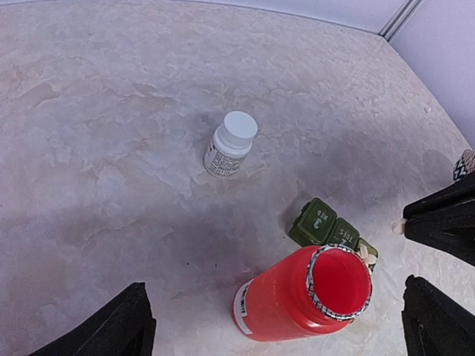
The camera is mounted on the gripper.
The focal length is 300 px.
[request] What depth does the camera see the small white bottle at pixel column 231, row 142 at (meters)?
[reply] approximately 0.24 metres
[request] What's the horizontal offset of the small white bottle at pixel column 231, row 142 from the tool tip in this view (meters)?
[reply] 0.03 metres left
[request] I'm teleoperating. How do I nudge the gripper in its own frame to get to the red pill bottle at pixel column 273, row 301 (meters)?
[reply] 0.00 metres left, 0.05 metres down and 0.04 metres forward
